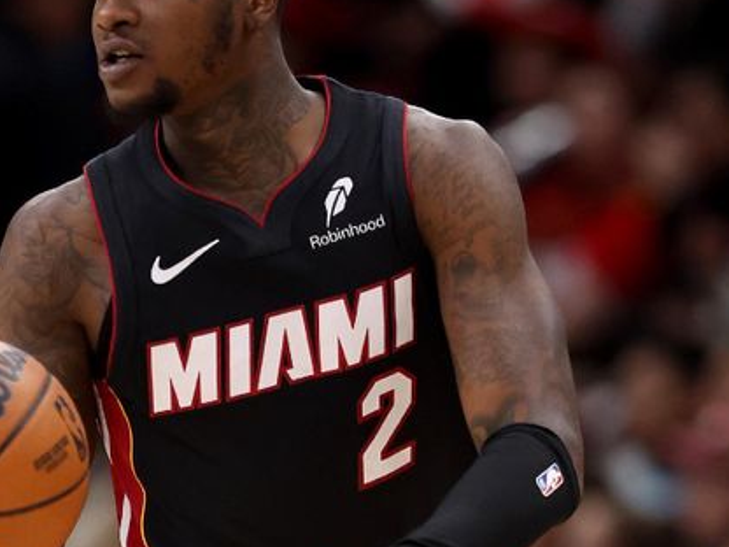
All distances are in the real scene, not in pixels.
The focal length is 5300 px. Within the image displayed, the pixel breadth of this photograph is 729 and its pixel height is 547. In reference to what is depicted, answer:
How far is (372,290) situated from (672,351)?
10.6 meters

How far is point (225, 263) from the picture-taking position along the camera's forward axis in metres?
10.2

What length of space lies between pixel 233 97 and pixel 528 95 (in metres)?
13.7

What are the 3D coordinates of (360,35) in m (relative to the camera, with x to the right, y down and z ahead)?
(-0.02, -1.14, 25.40)

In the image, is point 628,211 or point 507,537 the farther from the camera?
point 628,211

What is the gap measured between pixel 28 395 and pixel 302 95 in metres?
1.17

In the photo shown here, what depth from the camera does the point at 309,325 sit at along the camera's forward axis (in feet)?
33.2

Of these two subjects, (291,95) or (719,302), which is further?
(719,302)

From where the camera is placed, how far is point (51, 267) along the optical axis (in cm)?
1033

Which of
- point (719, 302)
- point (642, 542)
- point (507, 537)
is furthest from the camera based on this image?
point (719, 302)

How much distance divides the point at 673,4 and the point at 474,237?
15.3m

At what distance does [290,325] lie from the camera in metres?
10.1

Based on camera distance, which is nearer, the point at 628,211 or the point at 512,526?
the point at 512,526

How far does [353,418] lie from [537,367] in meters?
0.40

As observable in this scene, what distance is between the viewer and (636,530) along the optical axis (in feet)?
58.9

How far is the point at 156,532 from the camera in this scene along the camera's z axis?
1033 cm

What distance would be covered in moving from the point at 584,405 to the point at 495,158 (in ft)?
34.6

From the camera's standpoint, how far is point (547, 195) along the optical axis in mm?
22947

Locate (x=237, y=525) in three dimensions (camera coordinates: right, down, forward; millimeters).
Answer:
(-244, 482, 10166)

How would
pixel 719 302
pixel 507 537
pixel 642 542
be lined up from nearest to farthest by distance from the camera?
pixel 507 537 → pixel 642 542 → pixel 719 302

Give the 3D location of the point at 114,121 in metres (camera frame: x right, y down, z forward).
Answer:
(-1.15, -0.70, 24.38)

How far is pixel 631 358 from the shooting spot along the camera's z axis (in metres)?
20.7

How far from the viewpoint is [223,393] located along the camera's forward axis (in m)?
10.1
